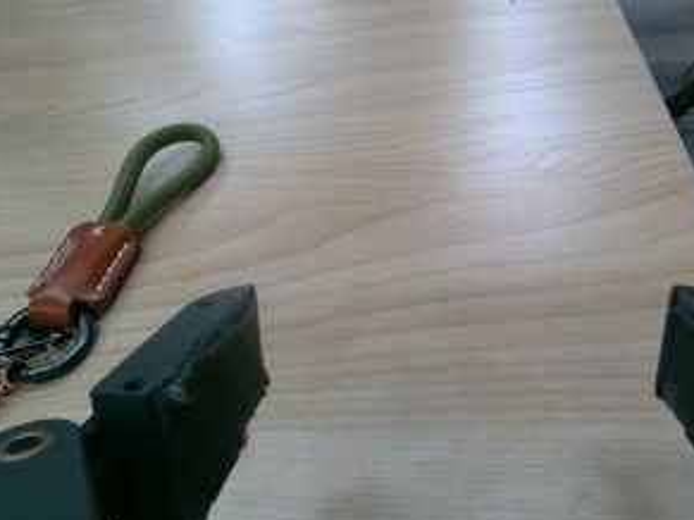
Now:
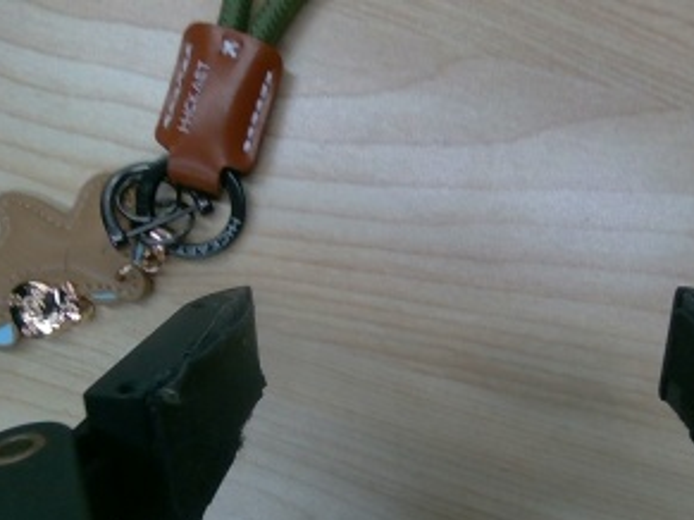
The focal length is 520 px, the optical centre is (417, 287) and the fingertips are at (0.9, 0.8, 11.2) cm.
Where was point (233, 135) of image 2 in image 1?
[89, 281]
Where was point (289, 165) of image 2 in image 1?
[137, 302]
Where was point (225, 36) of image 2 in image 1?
[96, 225]
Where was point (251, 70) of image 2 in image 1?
[111, 241]
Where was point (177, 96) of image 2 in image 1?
[53, 267]
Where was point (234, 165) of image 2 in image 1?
[86, 298]
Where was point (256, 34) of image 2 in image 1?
[121, 225]
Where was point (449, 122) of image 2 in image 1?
[265, 249]
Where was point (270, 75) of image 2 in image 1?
[128, 245]
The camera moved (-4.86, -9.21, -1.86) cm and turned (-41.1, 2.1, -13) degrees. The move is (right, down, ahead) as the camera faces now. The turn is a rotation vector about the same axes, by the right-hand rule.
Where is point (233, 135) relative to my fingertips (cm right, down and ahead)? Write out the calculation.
Same point in image 1: (89, 281)
Lens distortion: small
Without the rotation = (89, 281) rotated by (41.1, -2.1, 13) degrees = (-20, -317)
Parallax in y = -317 - 135 = -452 px
Pixels from centre = -317 - 287 = -604 px
Depth = (focal length * move down - pixels from centre * move ahead) / parallax = (520 * (-9.21) - (-604) * (-1.86)) / (-452) = (-4789.2 - 1123.44) / (-452) = -5912.64 / (-452) = 13.1 cm
Right of the camera = (x - centre x) * depth / focal length = (233 - 417) * 13.1 / 520 = -4.6 cm
Down from the camera = (y - centre y) * depth / focal length = (135 - 287) * 13.1 / 520 = -3.8 cm
Offset = (right, down, depth) - fingertips = (-4.6, -3.8, 13.1) - (0.9, 0.8, 11.2) = (-5.5, -4.6, 1.9) cm
Is that point where the fingertips would close? no
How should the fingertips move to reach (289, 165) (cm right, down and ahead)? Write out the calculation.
Same point in image 1: (137, 302)
Lens distortion: small
Without the rotation = (137, 302) rotated by (41.1, -2.1, 13) degrees = (62, -252)
Parallax in y = -252 - 165 = -417 px
Pixels from centre = -252 - 287 = -539 px
Depth = (focal length * move down - pixels from centre * move ahead) / parallax = (520 * (-9.21) - (-539) * (-1.86)) / (-417) = (-4789.2 - 1002.54) / (-417) = -5791.74 / (-417) = 13.9 cm
Right of the camera = (x - centre x) * depth / focal length = (289 - 417) * 13.9 / 520 = -3.4 cm
Down from the camera = (y - centre y) * depth / focal length = (165 - 287) * 13.9 / 520 = -3.3 cm
Offset = (right, down, depth) - fingertips = (-3.4, -3.3, 13.9) - (0.9, 0.8, 11.2) = (-4.3, -4.1, 2.7) cm
Is that point where the fingertips would close? no
